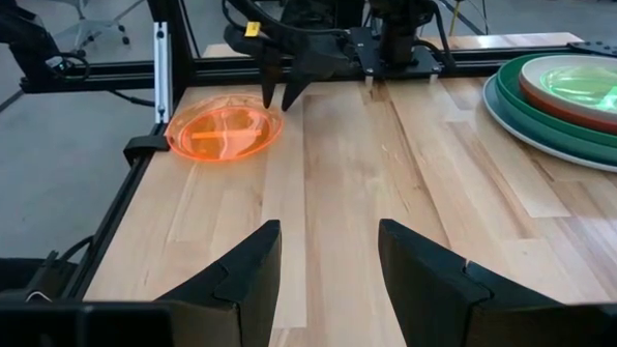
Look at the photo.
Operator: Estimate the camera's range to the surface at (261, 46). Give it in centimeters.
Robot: about 41.1cm
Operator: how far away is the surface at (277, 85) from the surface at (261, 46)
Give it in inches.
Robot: about 5.2in
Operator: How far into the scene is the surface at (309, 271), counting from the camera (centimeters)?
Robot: about 29.8cm
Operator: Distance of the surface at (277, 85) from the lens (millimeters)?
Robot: about 543mm
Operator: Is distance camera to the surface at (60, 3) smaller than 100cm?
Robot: no
